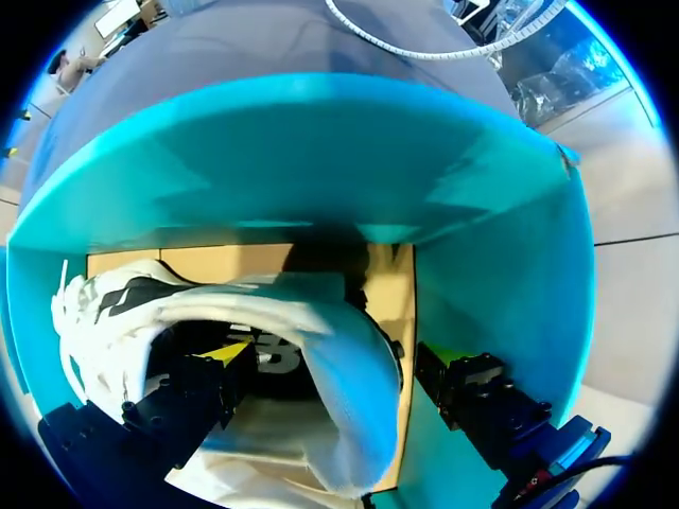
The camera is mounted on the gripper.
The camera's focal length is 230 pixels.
Query: How much further away from here is the spot at pixel (424, 308) than the spot at pixel (439, 202)? (in centimetres)
Result: 7.5 centimeters
Query: From where this photo was taken, how far away is the spot at pixel (514, 224)? (in centimetres)
Result: 6.7 centimeters
Query: What distance is there between the spot at pixel (467, 186) and the spot at pixel (415, 276)? (in centimetres)
Result: 11.4 centimeters
